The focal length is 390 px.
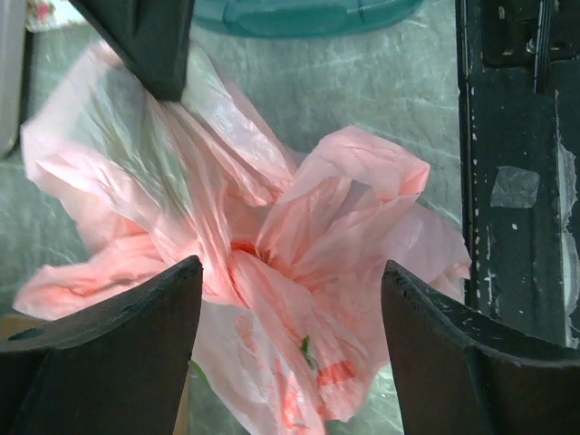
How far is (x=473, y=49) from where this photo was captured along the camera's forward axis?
1.036 feet

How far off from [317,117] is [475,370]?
1.021 ft

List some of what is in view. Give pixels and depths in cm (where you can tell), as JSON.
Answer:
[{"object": "bag", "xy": [305, 227], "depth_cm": 18.3}, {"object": "knot", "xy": [236, 253], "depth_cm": 18.0}, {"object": "pink film", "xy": [304, 348]}]

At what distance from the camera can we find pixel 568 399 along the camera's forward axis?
45 mm

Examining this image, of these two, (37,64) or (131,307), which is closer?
(131,307)

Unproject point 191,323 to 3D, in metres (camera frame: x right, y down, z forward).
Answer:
(-0.033, 0.036, 0.134)

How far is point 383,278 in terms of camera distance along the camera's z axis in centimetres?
13.8

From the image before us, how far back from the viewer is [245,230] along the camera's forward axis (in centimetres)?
18.7

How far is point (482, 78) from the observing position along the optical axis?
1.022ft

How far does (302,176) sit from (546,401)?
0.453 ft

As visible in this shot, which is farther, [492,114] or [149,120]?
[492,114]

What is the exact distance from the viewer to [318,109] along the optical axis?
352mm

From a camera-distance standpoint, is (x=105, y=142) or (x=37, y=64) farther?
(x=37, y=64)

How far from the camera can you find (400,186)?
0.170 m

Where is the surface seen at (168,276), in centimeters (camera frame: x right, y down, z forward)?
(-3.6, 1.8, 11.9)

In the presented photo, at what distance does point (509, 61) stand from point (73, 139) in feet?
1.033

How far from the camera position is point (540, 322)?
284 mm

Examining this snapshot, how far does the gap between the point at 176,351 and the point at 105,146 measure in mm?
105
